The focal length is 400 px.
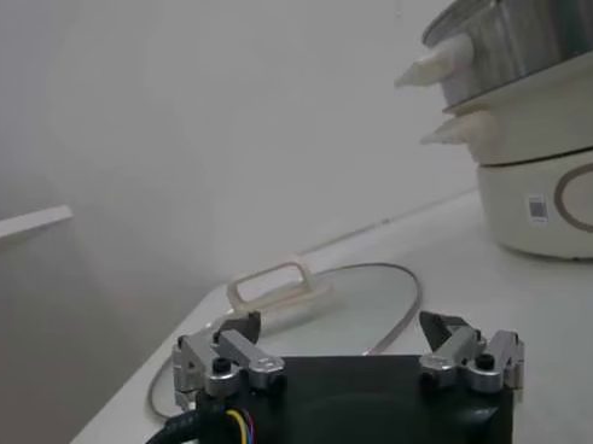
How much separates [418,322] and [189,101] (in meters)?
0.58

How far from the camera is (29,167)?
779 millimetres

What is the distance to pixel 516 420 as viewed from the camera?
183 millimetres

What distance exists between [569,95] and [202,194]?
0.62 m

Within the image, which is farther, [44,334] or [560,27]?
[44,334]

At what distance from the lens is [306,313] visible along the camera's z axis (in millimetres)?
436

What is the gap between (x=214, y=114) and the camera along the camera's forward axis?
2.372ft

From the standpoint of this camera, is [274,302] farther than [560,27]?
Yes

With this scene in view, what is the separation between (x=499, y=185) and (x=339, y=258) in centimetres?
30.9

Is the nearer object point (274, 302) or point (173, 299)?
point (274, 302)

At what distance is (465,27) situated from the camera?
0.959 ft

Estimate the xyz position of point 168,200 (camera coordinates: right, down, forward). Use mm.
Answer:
(-240, -40, 763)

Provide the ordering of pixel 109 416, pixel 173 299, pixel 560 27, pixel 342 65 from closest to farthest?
pixel 560 27 → pixel 109 416 → pixel 342 65 → pixel 173 299

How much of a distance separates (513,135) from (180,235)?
62.3cm

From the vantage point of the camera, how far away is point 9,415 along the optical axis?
35.39 inches

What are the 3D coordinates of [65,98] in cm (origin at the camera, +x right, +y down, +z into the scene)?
(-42.0, -22.5, 74.6)

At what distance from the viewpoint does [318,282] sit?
0.42 m

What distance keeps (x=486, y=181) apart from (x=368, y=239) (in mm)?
308

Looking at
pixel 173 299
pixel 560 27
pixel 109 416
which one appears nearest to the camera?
pixel 560 27

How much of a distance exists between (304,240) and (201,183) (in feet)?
0.72

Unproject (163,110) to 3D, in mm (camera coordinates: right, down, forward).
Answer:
(-239, -201, 731)

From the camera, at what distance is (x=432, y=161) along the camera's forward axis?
69.5 centimetres

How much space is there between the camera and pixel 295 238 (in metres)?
0.75
